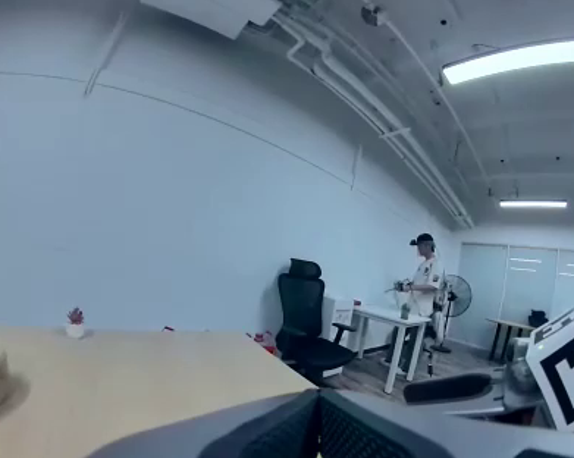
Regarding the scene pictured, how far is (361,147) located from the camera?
106.46 inches

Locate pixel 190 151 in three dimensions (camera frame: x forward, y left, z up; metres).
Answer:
(1.629, 0.717, 0.590)

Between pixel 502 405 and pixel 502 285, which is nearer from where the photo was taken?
pixel 502 405

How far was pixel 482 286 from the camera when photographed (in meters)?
3.368

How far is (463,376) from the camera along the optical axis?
149mm

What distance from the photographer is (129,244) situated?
4.429 ft

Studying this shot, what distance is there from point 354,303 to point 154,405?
227.8 cm

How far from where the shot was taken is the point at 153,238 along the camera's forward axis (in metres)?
1.438

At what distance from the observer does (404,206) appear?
3.209m

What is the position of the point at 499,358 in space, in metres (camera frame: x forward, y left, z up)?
(2.467, -3.880, -2.155)

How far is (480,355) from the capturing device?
2.664 m

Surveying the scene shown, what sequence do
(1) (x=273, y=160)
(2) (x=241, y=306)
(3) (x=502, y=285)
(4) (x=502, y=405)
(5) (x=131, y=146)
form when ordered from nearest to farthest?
(4) (x=502, y=405) < (5) (x=131, y=146) < (2) (x=241, y=306) < (1) (x=273, y=160) < (3) (x=502, y=285)

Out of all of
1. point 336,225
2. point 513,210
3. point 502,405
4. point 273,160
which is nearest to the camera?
point 502,405

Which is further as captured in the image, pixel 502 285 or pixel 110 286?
pixel 502 285

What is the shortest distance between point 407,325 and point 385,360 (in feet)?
3.878

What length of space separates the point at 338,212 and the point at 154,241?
176.1 centimetres

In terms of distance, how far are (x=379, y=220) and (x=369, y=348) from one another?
1.796 metres

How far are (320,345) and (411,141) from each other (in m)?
2.425

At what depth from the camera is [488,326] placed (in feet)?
9.776

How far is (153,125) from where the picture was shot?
1.493 m

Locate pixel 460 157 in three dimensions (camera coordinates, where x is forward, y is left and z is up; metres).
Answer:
(3.319, -3.003, 1.433)

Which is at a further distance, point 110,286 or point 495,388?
point 110,286

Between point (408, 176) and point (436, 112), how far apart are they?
1079 mm
